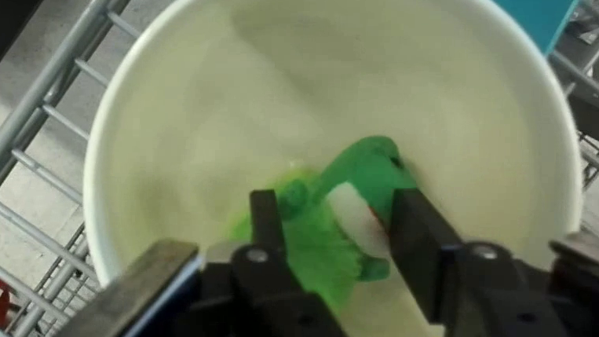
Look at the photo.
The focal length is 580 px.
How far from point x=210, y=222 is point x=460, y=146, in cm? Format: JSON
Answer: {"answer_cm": 7.8}
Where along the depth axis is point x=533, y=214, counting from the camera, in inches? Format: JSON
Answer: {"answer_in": 6.0}
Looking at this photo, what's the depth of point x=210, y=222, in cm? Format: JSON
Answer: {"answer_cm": 17.9}
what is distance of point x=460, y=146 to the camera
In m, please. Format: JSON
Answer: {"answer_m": 0.170}
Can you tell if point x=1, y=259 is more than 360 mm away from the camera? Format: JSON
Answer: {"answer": true}
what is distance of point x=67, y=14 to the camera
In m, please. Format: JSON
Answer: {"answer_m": 0.836}
